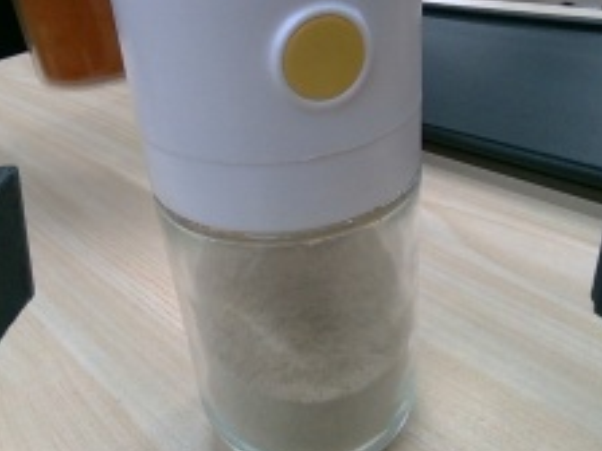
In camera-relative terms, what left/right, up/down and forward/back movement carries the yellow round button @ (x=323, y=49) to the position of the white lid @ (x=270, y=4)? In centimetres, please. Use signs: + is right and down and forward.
[-0.8, -0.6, -0.4]
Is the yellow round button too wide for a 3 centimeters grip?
no
